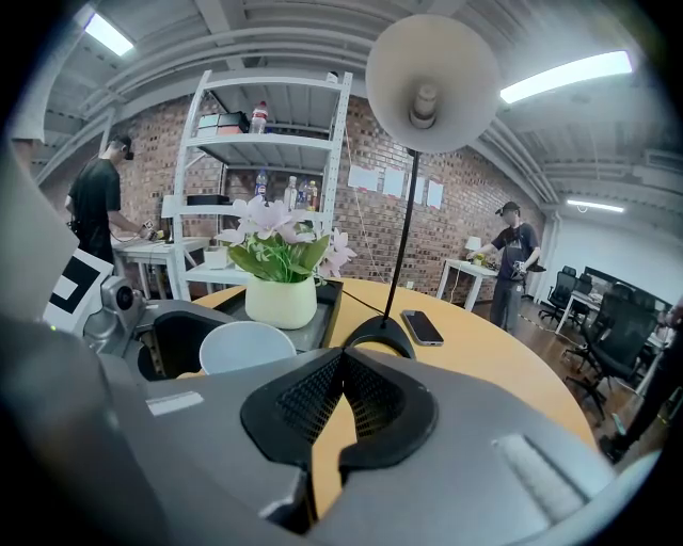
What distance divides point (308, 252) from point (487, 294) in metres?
3.400

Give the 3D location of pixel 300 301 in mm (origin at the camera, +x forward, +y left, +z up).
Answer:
(237, 67, -50)

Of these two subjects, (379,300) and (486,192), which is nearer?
(379,300)

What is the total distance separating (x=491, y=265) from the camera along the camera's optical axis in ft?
5.735

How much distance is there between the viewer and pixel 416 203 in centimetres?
158.1

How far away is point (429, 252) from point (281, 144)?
5.919ft

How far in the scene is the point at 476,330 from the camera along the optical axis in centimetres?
39.4

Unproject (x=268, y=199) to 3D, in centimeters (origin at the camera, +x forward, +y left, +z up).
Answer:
(130.5, 68.2, 62.3)

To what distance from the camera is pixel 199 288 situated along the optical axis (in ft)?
4.464

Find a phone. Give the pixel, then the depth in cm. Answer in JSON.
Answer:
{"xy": [423, 326], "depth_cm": 37.9}

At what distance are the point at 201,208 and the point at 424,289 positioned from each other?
230.0 cm

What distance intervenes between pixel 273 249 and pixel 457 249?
231.7 cm

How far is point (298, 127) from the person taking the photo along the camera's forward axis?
3.639 feet

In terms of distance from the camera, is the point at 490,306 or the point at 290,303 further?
the point at 490,306

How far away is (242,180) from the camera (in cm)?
120.0

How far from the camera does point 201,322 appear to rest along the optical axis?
0.120 m

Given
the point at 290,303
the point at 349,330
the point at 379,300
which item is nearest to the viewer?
the point at 290,303

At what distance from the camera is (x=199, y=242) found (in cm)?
109.3
